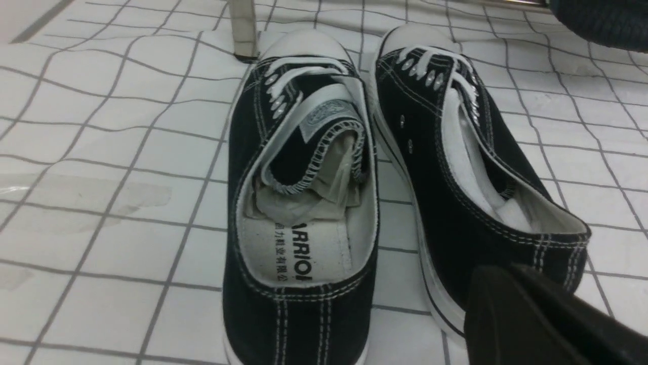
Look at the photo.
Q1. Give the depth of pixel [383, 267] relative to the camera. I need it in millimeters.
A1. 261 millimeters

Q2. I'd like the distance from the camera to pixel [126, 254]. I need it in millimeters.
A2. 252 millimeters

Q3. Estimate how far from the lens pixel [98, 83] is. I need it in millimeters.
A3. 360 millimeters

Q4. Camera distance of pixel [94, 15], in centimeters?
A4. 44.3 centimeters

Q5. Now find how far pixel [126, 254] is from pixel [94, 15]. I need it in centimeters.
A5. 30.1 centimeters

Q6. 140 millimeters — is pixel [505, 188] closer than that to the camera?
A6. no

